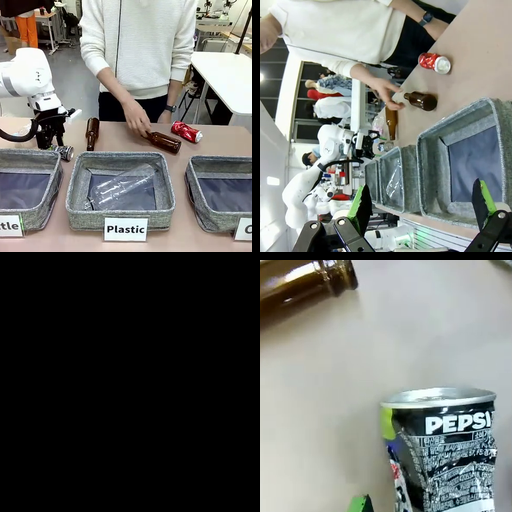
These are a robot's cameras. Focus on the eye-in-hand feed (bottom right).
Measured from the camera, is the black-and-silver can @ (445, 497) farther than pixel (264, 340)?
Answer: no
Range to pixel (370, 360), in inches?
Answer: roughly 6.2 inches
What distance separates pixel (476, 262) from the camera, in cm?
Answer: roughly 15.7 centimetres
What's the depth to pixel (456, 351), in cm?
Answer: roughly 16.0 centimetres
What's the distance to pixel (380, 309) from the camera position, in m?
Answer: roughly 0.157 metres
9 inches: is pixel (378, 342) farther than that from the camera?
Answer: no
